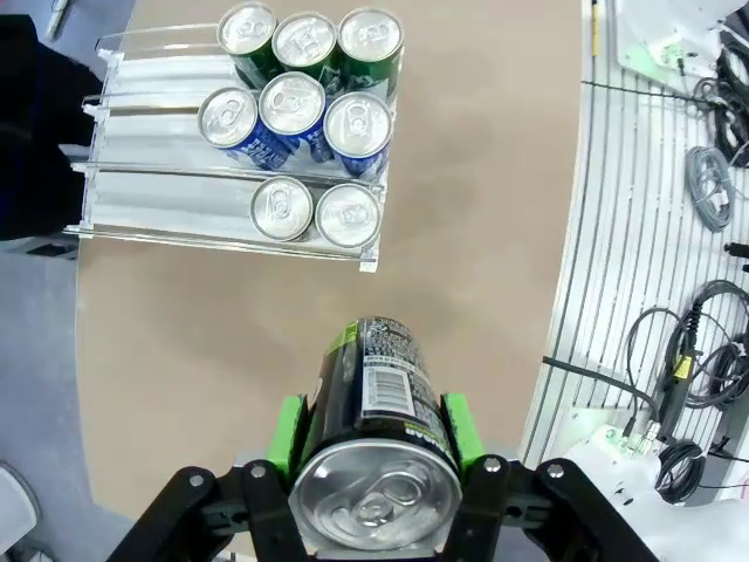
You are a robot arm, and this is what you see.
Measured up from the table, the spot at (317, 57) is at 13.9 cm.
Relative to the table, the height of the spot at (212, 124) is 13.6 cm.
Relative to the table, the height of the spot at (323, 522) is 35.7 cm.
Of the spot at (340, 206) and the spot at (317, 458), the spot at (340, 206) is lower.
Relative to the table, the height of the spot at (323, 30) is 13.8 cm.
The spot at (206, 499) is 37.0 cm above the table.
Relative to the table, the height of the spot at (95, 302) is 0.0 cm.
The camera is 45.4 cm above the table.
